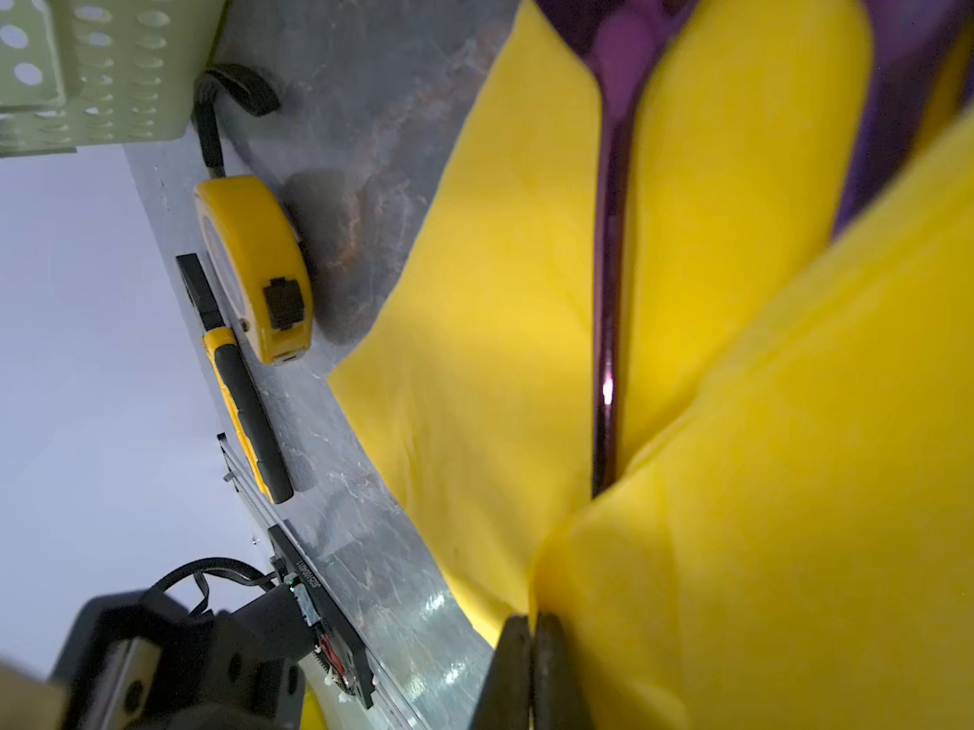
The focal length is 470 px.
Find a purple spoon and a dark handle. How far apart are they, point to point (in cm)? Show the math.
Purple spoon: at (616, 17), depth ≈ 5.9 cm
Dark handle: at (232, 370), depth ≈ 32.6 cm
Gap across the image ≈ 22.2 cm
Depth gap = 32.6 - 5.9 = 26.7 cm
Straight-line distance = √(gap across the image² + depth gap²) = √(22.2² + 26.7²) = 34.7 cm
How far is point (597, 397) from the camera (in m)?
0.08
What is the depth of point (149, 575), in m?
0.62
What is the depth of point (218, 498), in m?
0.65
